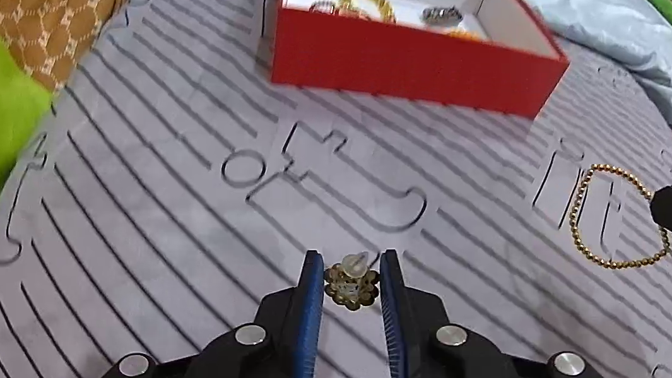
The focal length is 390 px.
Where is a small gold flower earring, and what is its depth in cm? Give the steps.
Pixel: (349, 286)
Edge pixels: (341, 260), (363, 307)
Apparent size = √((363 − 341)² + (307 − 260)²) = 52 px
True size ≈ 1.7 cm
Depth = focal length × true size / apparent size = 390 × 1.7 / 52 = 12.8 cm
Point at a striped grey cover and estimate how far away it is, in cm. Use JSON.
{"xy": [129, 255], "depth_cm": 17.2}
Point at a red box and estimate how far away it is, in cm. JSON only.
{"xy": [415, 74], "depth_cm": 27.6}
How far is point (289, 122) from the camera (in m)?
0.254
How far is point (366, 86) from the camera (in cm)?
28.3
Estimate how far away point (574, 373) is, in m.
0.061
